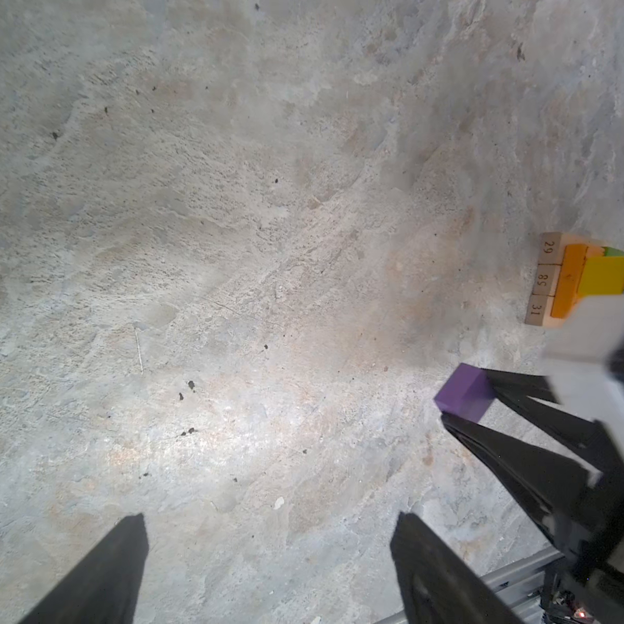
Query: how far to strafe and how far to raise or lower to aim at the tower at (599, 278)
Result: right 26.0 centimetres, up 0.1 centimetres
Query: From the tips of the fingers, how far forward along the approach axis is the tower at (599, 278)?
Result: 19.5 centimetres
